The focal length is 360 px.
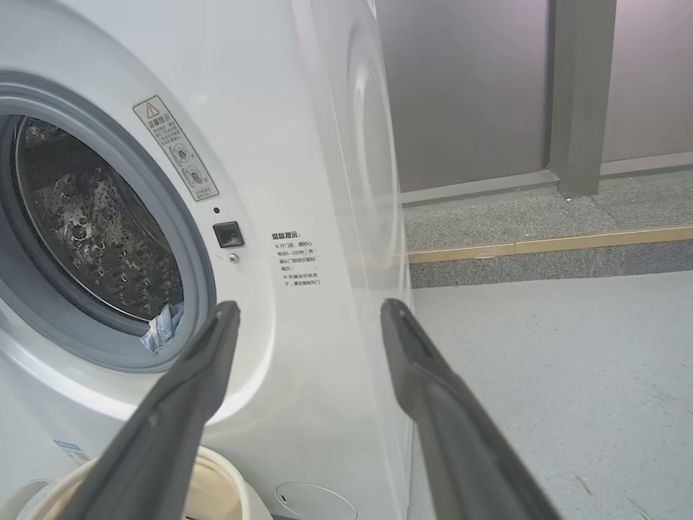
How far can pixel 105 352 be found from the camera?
0.431 m

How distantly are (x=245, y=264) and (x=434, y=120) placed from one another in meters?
0.967

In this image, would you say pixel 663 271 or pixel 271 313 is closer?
pixel 271 313

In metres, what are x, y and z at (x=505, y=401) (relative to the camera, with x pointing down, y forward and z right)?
(0.253, 0.660, 0.282)

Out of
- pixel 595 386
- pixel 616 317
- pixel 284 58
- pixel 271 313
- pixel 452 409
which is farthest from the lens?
pixel 616 317

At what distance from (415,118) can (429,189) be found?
23.0cm

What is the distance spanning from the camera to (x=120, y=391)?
460mm

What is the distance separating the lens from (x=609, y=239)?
2.830ft

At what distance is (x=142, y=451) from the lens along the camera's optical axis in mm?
58

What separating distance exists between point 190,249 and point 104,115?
0.415ft

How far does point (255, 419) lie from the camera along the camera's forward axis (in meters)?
0.389

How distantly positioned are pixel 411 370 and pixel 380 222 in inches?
13.92

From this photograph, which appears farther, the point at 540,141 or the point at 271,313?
the point at 540,141

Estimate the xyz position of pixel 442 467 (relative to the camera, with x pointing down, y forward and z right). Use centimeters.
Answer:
(3.9, 6.8, 1.8)

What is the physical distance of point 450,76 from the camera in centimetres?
103.8

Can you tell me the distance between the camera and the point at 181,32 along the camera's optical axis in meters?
0.208

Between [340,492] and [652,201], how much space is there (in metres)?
1.020

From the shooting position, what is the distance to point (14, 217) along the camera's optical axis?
0.404 m

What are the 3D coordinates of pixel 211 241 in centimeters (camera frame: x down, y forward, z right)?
(-1.6, 30.3, -11.9)

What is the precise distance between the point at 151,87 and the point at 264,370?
26.5 cm

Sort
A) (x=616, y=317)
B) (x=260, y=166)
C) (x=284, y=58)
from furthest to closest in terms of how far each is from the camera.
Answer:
(x=616, y=317), (x=260, y=166), (x=284, y=58)

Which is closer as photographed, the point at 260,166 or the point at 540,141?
the point at 260,166

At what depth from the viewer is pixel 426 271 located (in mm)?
974
